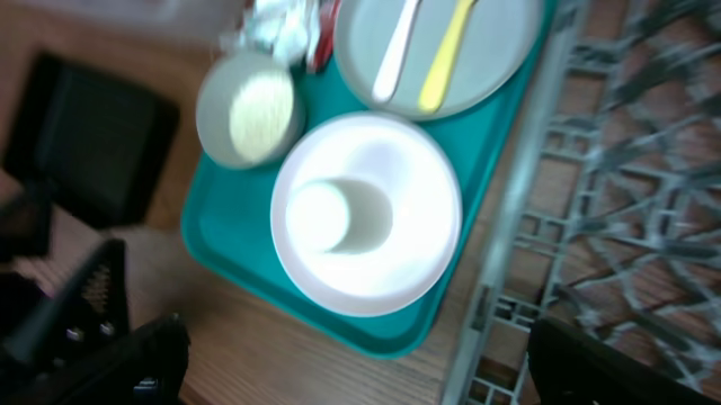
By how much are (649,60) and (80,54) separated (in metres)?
0.70

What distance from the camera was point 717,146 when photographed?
25.8cm

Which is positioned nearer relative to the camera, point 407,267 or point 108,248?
point 108,248

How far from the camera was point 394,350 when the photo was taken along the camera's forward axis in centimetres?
33.1

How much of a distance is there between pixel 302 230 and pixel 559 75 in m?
0.20

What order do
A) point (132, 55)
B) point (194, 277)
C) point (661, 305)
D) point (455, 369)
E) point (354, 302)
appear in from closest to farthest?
point (455, 369) < point (661, 305) < point (354, 302) < point (194, 277) < point (132, 55)

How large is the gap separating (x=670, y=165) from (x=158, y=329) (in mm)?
335

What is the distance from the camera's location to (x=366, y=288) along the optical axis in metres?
0.35

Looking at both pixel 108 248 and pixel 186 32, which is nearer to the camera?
pixel 108 248

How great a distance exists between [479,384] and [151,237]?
41.4cm

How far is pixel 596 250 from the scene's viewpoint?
281mm

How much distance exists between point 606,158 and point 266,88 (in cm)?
32.7

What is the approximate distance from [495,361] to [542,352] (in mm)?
244

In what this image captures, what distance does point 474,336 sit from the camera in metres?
0.23

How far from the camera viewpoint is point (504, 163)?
313 millimetres

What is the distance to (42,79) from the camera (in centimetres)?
52.6

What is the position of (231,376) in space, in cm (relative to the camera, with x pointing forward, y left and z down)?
(40.5, 14.0, 19.6)

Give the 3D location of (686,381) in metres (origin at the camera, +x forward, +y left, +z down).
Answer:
(0.255, -0.231, 0.127)

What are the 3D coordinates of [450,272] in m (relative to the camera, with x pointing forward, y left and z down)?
(0.320, -0.081, 0.063)

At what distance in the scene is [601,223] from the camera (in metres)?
0.28

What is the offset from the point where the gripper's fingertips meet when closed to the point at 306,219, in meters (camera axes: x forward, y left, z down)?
(0.191, 0.039, -0.020)

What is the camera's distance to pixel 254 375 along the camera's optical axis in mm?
395

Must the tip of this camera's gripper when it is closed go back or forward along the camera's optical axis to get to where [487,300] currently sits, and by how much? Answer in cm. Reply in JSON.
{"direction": "forward", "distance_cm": 13.1}

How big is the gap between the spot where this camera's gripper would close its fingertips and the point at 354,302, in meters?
0.26

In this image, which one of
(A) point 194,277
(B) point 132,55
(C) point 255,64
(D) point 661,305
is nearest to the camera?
(D) point 661,305

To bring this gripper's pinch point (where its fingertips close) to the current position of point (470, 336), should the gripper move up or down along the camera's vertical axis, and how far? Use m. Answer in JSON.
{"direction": "down", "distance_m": 0.050}

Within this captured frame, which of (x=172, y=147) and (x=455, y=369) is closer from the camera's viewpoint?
(x=455, y=369)
